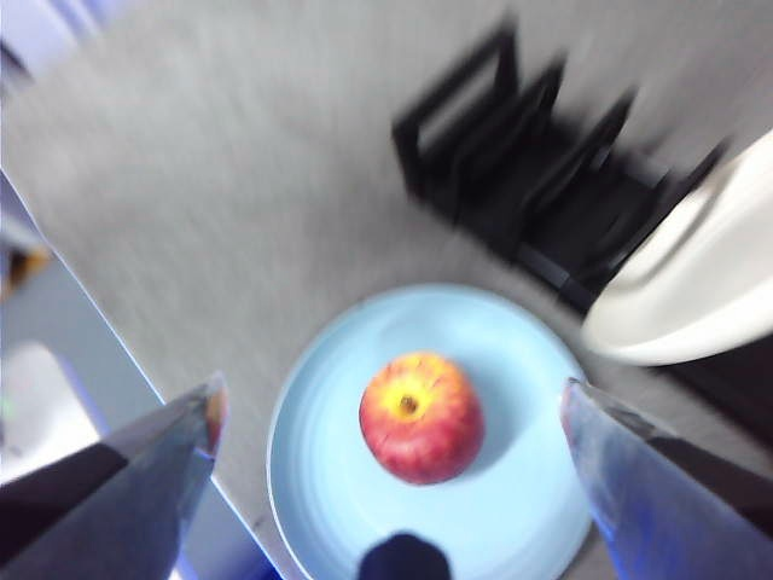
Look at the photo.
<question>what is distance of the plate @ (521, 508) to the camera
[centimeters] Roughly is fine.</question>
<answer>Around 32 cm</answer>
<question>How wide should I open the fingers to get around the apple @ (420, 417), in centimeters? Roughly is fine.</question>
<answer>Around 6 cm</answer>
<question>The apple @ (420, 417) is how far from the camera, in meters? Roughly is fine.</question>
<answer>Around 0.29 m</answer>
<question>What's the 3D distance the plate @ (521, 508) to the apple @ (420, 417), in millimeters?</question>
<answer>Around 93 mm</answer>
